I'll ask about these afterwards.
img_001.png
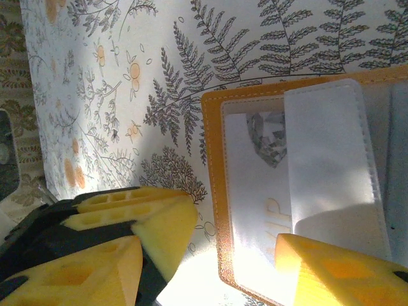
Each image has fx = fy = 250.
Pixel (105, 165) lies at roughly 24.5 centimeters from the camera.
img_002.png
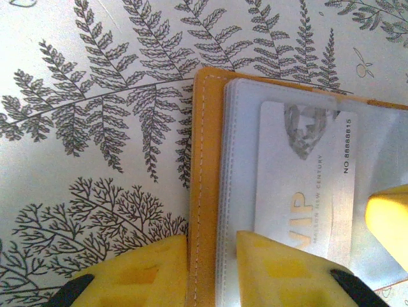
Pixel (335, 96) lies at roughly 11.2 centimeters from the camera.
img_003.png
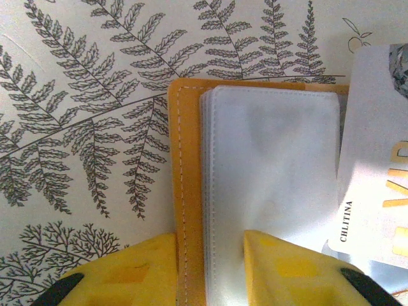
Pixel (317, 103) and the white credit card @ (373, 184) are 4.0 centimeters apart.
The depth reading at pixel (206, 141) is 8.6 centimeters.
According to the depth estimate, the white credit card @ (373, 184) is 9.8 centimeters from the camera.
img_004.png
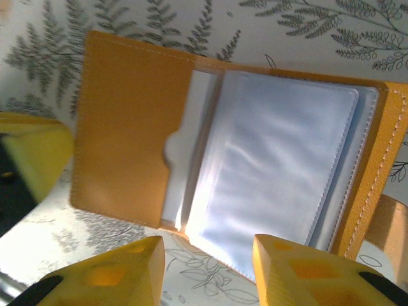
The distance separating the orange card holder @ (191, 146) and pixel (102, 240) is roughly 9.5 centimeters.
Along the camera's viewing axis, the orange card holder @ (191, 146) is 13.6 centimeters out.
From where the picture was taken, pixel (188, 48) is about 13.8 centimeters away.
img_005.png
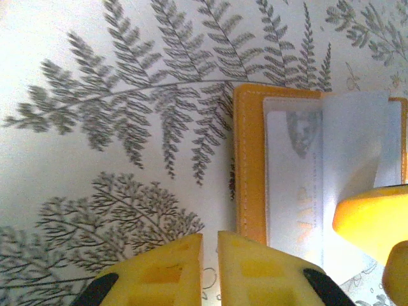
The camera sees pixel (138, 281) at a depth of 6.1 centimeters.
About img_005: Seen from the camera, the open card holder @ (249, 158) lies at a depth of 10.2 centimeters.
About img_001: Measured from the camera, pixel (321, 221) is 8.5 centimeters away.
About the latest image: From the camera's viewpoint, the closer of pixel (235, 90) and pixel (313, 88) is pixel (235, 90).
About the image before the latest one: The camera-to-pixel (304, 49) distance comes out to 12.4 centimeters.
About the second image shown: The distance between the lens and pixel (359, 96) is 14.2 centimeters.
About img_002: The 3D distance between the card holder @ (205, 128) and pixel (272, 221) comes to 4.5 centimeters.
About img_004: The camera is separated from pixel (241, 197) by 12.7 centimeters.
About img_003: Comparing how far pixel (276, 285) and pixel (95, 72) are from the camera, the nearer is pixel (276, 285).
